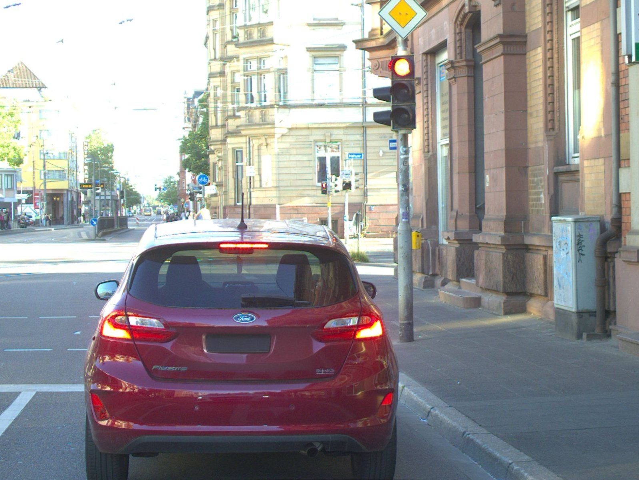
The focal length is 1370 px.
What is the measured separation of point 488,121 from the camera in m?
20.2

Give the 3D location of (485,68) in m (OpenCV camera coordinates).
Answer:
(2.44, -2.50, 20.13)

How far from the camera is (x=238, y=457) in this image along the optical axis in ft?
22.7

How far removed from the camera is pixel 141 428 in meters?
6.89

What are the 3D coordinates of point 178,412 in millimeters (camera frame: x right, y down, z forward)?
(-706, 855, 6838)

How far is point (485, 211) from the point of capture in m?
20.2

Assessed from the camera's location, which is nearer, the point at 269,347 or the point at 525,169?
the point at 269,347

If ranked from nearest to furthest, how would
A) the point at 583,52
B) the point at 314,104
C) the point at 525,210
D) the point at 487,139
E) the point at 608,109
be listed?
the point at 608,109 → the point at 583,52 → the point at 525,210 → the point at 487,139 → the point at 314,104

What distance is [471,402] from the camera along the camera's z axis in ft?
34.4

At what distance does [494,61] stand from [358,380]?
12037 mm

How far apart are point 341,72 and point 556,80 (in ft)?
163

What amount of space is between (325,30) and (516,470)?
58.6 metres

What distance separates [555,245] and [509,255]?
1072 mm

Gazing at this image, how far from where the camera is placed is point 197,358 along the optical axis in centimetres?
677

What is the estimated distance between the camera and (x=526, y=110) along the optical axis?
57.0 feet

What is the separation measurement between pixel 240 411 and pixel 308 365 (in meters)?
0.42

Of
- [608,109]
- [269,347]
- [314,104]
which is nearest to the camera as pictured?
[269,347]

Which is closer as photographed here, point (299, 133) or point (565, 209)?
point (565, 209)

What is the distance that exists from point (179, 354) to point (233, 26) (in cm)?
7425

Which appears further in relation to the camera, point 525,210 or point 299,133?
point 299,133

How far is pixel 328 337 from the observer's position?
7.00 m

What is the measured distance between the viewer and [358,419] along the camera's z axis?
7.01 meters

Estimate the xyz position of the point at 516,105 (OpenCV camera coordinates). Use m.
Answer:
(2.51, -1.69, 17.37)
